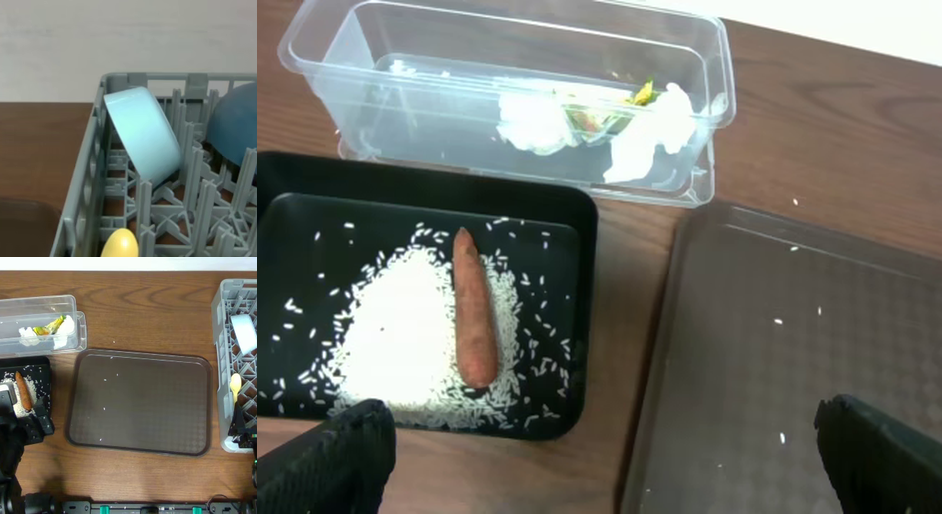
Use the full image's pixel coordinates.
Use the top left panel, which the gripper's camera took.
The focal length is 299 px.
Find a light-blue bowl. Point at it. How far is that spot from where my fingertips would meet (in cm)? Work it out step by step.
Where the fingertips would meet: pixel (115, 253), depth ≈ 9.5 cm
Light-blue bowl: pixel (144, 132), depth ≈ 28.7 cm
Ahead = object depth − fingertip depth = 28.7 − 9.5 = 19.2 cm
Right of the fingertips ≈ 2.7 cm
Down from the fingertips ≈ -4.6 cm
Total distance = √(ahead² + right² + down²) = √(19.2² + 2.7² + (-4.6)²) = 19.9 cm
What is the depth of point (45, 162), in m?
0.437
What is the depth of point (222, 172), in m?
0.365
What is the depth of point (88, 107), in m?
0.605
